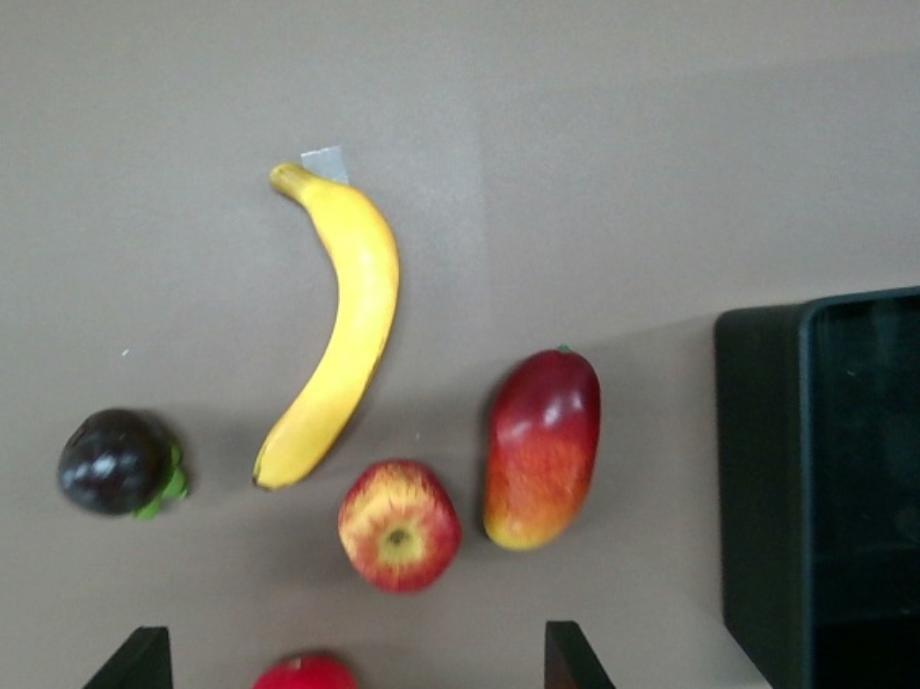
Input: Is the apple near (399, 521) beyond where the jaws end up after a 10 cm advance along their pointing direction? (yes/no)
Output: yes
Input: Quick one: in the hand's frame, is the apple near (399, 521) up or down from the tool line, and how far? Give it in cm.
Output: down: 2.0 cm
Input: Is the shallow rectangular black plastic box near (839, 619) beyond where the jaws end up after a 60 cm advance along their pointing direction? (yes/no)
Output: no
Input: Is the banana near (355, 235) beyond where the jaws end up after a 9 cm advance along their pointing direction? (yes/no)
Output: yes
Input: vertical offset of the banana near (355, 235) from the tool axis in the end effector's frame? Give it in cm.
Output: up: 13.5 cm
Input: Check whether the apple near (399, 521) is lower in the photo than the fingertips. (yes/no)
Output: no
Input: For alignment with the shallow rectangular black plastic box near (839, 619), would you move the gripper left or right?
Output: right
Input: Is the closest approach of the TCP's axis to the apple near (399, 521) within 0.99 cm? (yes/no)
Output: no
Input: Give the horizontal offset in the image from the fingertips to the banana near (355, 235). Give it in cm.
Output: left: 1.6 cm
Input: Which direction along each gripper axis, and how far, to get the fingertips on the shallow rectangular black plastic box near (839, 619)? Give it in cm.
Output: right: 30.9 cm, down: 11.2 cm and forward: 25.7 cm
